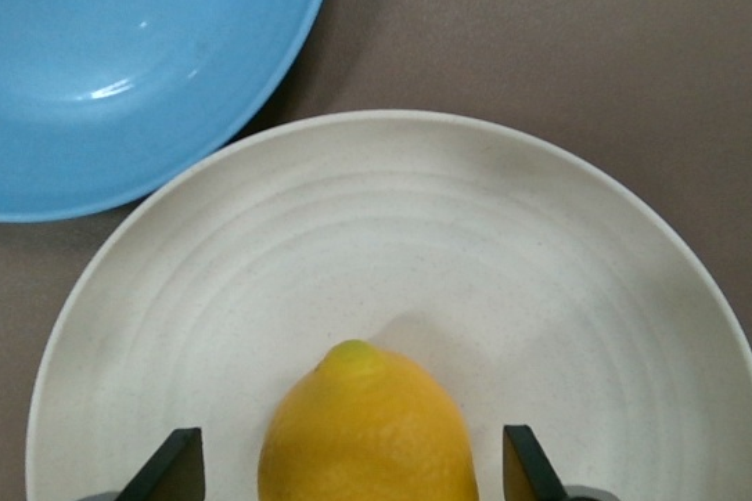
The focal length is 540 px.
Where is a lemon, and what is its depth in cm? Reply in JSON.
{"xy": [367, 486], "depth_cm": 13.3}
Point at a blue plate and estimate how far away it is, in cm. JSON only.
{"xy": [115, 39], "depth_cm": 17.3}
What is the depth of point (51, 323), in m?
0.192
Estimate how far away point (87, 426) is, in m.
0.162
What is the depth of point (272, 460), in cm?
14.5
